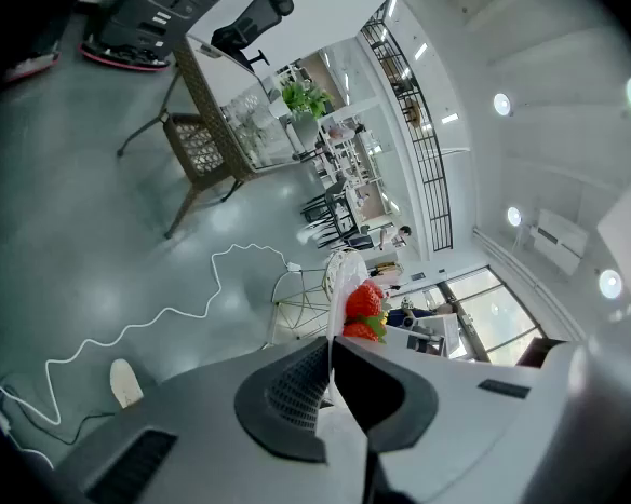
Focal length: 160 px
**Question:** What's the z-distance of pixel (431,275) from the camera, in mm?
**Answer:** 4538

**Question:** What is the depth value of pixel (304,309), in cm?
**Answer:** 162.7

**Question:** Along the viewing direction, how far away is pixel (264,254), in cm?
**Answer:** 140.2

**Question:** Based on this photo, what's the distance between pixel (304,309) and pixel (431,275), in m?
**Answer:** 4.870

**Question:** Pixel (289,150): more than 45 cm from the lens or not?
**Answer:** Yes

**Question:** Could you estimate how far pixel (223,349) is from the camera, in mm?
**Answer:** 747

